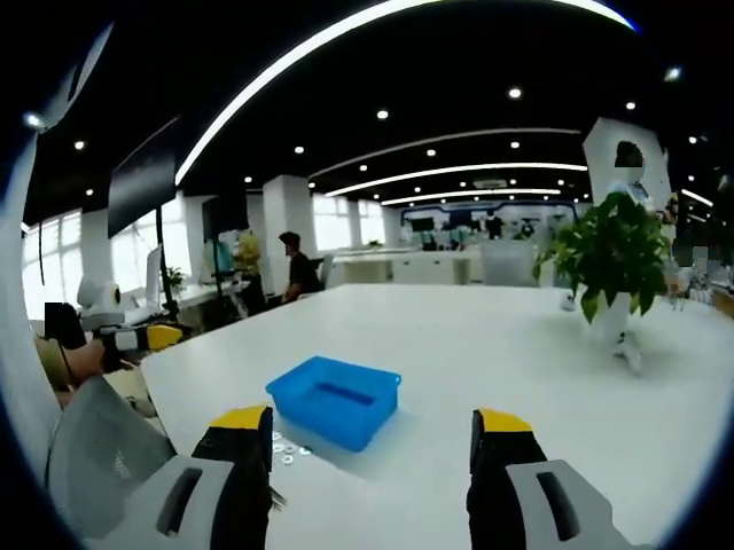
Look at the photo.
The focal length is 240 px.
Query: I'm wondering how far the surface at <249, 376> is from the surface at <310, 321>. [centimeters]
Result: approximately 36.0 centimeters
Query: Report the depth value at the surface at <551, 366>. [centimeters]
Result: approximately 35.2 centimeters
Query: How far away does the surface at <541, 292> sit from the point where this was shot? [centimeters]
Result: approximately 82.9 centimeters
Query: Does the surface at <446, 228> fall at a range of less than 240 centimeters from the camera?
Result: no
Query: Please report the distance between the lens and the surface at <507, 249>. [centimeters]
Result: approximately 154.7 centimeters
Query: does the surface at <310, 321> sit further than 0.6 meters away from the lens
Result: yes
